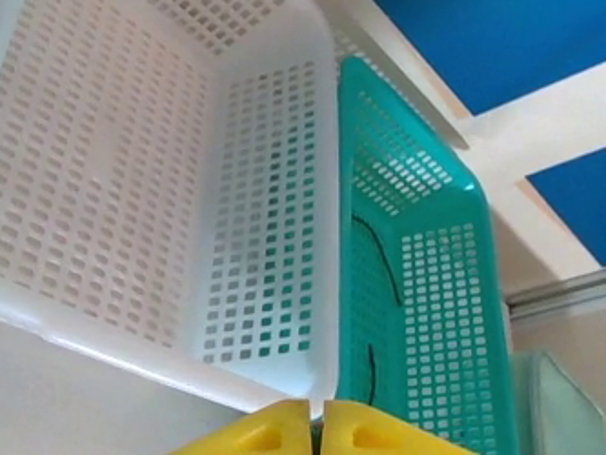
the spot at pixel (535, 35) range from camera: 0.655 metres.
estimated 3D distance, the spot at pixel (57, 403) to the spot at pixel (62, 399): 0.004 metres.
farther from viewpoint the spot at pixel (57, 403) vs the spot at pixel (195, 281): The spot at pixel (195, 281).
the spot at pixel (557, 253) → the spot at pixel (195, 281) length: 0.622 metres.
sensor-to-spot at pixel (62, 399) distance: 0.412 metres.
closer to camera (the spot at pixel (557, 253) vs the spot at pixel (35, 392)): The spot at pixel (35, 392).
camera range to the spot at pixel (339, 148): 0.536 metres.
